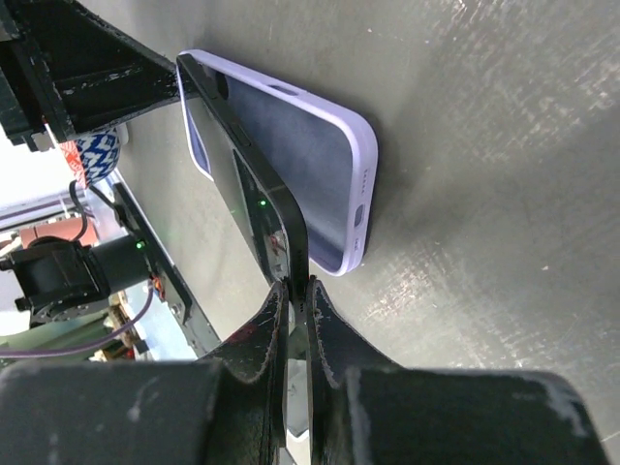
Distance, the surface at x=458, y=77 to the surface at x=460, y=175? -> 3.0 centimeters
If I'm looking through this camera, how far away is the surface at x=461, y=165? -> 12.1 centimeters
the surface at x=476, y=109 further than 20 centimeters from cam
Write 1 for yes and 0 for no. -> 0
